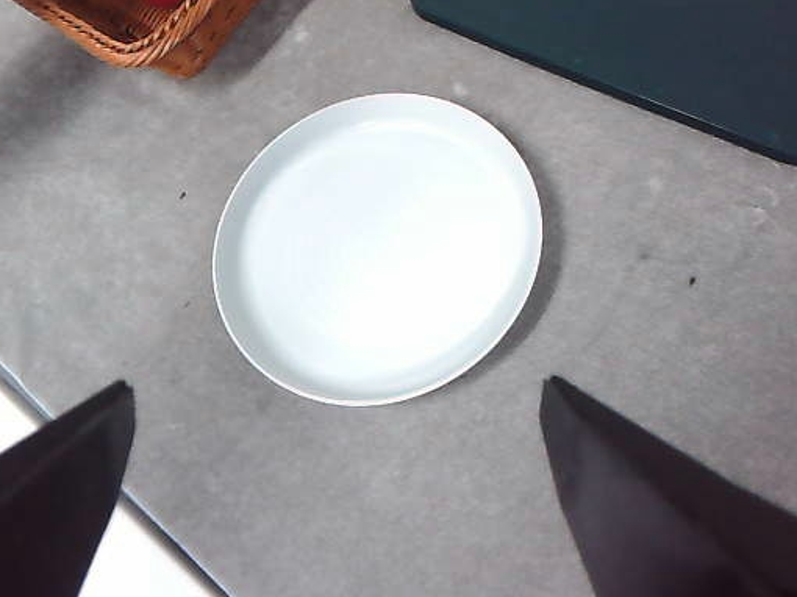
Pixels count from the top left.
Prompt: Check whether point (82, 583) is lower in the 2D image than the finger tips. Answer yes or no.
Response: Yes.

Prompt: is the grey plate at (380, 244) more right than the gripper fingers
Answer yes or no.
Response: Yes.

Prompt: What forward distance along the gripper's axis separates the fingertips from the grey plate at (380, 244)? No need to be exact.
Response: 10 inches.

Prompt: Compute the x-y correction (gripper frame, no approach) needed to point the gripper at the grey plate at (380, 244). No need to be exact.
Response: 1 inch right and 3 inches down.

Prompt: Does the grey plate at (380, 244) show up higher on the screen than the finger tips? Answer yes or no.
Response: Yes.

